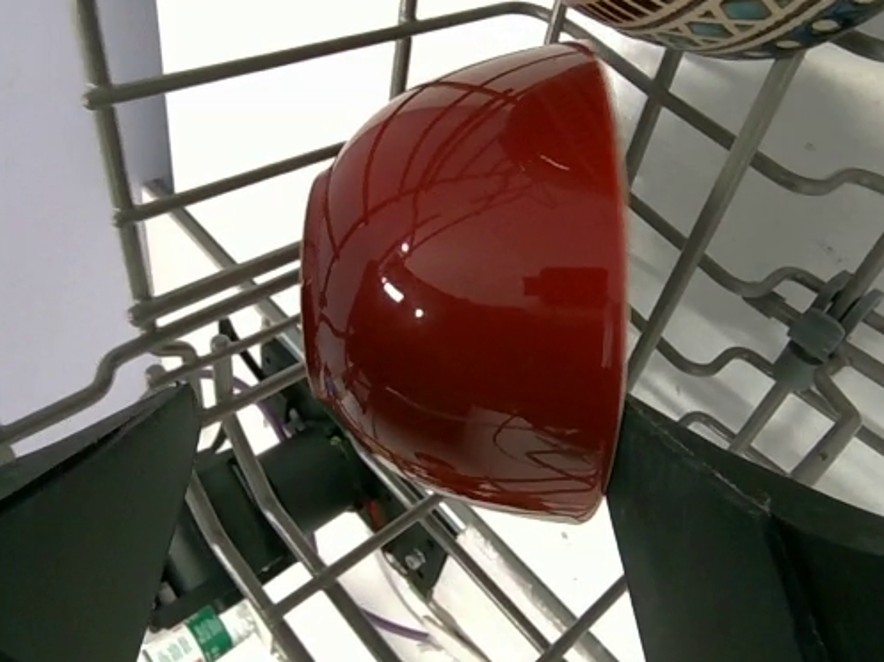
does the gripper need to shift left to line up with the red bowl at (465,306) No.
Could you estimate how far the red bowl is from the camera? 4.9 in.
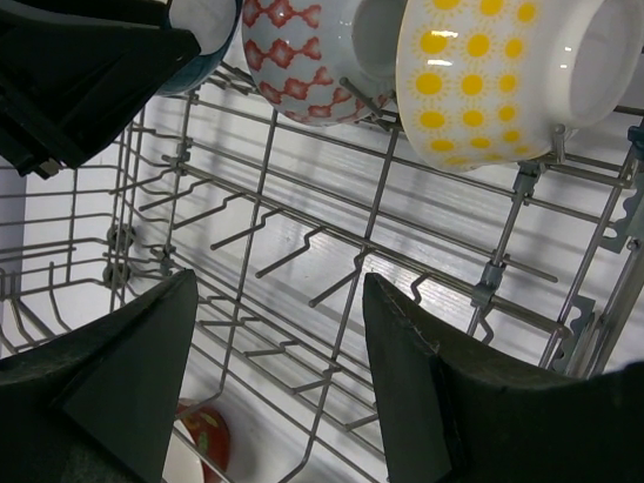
does the gripper need to shift left to line up with the blue bowl at (192,5) Yes.
Could you estimate how far the yellow-dotted bowl at (523,34) is from the camera? 6.6 in.
